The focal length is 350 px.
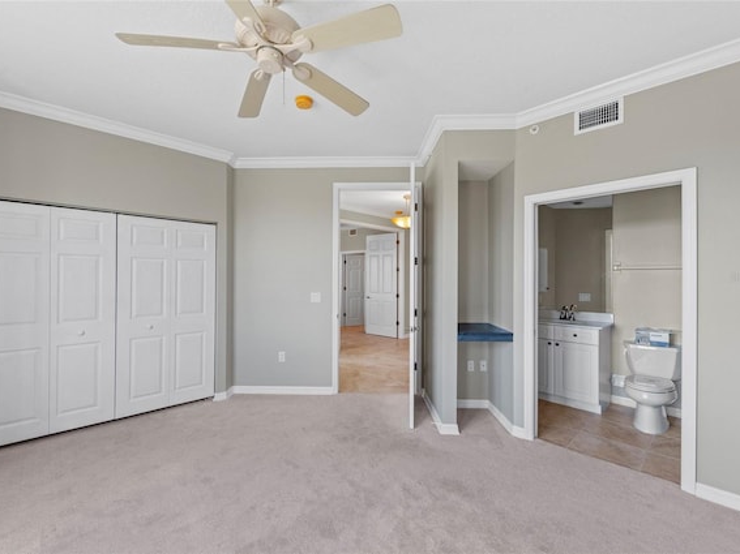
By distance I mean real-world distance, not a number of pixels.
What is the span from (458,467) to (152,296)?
307 cm

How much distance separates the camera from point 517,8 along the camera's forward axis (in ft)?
5.78

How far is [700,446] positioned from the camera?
2.20 metres

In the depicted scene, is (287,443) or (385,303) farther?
(385,303)

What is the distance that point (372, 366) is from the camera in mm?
5269

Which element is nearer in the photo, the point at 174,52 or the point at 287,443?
the point at 174,52

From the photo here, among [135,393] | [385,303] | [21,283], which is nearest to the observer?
[21,283]

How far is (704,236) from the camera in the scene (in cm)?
217

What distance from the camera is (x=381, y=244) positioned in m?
8.11

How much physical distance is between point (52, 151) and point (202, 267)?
151cm

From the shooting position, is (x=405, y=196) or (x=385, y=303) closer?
(x=405, y=196)

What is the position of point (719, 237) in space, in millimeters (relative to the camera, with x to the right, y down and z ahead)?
(2053, -230, 2131)

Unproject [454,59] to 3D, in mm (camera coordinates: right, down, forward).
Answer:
(512, -1327, 2152)

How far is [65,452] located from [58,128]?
101 inches

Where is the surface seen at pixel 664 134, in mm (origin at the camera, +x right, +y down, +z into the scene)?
(1884, -910, 2307)

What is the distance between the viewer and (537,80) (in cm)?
241

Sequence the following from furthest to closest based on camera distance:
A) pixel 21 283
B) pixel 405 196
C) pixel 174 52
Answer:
pixel 405 196 > pixel 21 283 > pixel 174 52

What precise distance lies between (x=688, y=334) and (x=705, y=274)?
1.24ft

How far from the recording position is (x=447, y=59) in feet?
7.05

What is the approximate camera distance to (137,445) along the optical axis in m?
2.68

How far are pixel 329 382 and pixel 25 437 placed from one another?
2593 mm

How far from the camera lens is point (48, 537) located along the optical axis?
1.71m

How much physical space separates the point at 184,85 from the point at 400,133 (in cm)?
179
